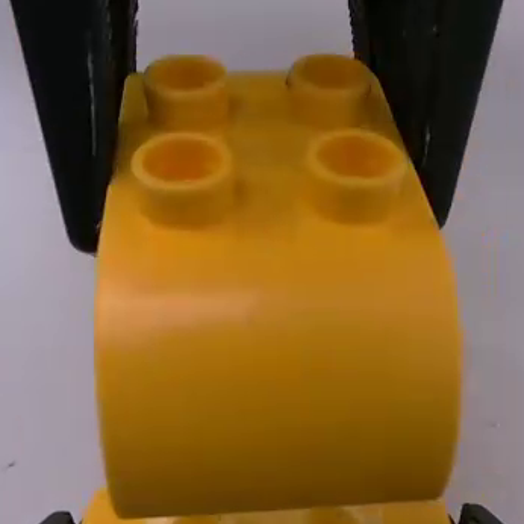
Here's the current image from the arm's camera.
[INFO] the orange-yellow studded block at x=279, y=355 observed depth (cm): 5.3
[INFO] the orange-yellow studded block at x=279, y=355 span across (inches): 1.3
